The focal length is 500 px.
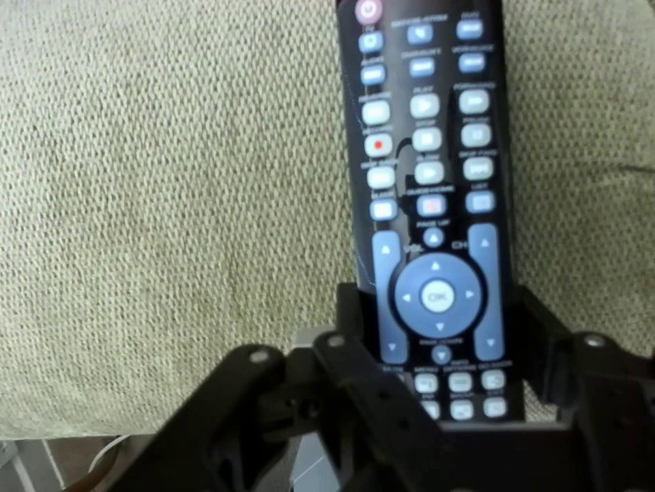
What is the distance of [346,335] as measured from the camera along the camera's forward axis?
0.126m

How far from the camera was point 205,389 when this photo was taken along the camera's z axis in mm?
105

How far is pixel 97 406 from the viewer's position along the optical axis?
25.5 cm

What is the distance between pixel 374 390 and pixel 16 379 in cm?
22.5

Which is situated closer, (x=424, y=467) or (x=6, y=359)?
(x=424, y=467)

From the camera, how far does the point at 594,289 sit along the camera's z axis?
19.0cm

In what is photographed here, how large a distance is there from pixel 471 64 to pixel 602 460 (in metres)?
0.111

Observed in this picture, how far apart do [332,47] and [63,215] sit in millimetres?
130

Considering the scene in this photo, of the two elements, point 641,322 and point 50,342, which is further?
point 50,342

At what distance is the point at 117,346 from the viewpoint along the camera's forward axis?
229mm

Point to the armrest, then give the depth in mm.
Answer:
[177, 206], 204 mm

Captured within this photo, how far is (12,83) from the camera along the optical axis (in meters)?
0.220

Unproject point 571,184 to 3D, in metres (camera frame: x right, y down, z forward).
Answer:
(0.089, -0.022, 0.179)

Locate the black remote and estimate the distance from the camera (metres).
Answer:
[426, 171], 0.149 metres

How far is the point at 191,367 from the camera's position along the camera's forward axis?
0.228 metres

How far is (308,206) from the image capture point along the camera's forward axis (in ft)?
0.632

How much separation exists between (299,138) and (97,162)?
0.086m

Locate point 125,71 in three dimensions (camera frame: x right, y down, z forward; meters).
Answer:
(-0.082, -0.071, 0.209)

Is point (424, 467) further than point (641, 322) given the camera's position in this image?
No
